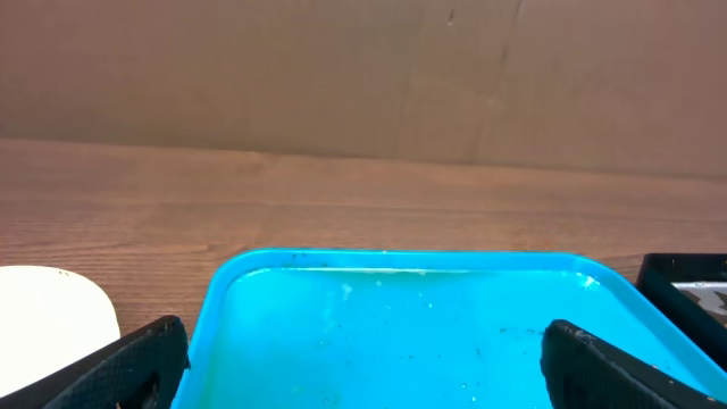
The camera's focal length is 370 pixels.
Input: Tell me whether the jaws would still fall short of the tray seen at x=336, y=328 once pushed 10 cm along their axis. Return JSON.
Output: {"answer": true}
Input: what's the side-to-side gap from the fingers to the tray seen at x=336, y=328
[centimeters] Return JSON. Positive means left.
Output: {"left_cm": 2.3}
